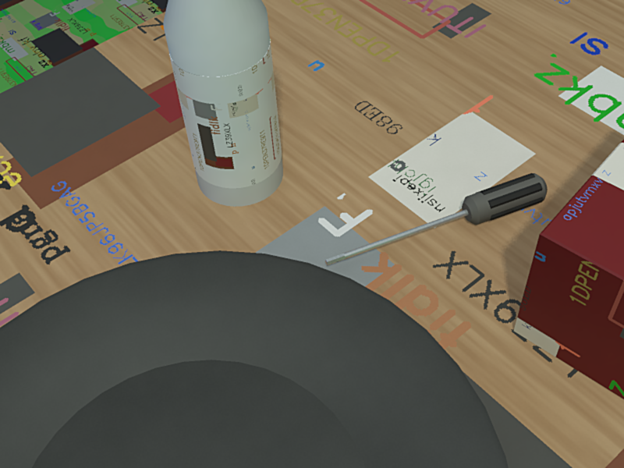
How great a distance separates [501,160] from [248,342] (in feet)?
0.614

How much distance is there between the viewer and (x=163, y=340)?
39.1 centimetres

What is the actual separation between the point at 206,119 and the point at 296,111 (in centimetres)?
10.8

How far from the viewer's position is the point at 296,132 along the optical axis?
491 millimetres

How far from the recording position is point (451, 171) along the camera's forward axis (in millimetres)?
465

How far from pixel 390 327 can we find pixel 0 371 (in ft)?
0.598

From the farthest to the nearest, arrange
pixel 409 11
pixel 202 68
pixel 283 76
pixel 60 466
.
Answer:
pixel 409 11 > pixel 283 76 > pixel 202 68 > pixel 60 466

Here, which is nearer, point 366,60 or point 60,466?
point 60,466

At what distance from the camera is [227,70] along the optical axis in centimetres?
38.2

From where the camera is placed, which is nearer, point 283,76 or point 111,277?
point 111,277

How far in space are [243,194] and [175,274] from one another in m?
0.066

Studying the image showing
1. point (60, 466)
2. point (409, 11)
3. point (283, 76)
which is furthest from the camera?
point (409, 11)

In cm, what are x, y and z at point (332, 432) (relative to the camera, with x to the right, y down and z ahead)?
(0.9, 8.8, 36.0)

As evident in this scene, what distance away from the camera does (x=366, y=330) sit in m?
0.382

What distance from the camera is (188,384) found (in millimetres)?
379

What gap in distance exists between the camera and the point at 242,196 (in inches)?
17.67

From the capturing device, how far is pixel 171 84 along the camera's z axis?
0.526 metres

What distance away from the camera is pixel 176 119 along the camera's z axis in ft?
1.653

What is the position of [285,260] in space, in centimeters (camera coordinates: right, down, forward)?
(-1.3, 1.3, 40.6)

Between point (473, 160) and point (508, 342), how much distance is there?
12.4cm

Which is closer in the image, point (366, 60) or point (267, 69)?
point (267, 69)

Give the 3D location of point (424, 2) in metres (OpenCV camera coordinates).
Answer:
(0.079, -0.163, 0.572)

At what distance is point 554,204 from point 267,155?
0.159m
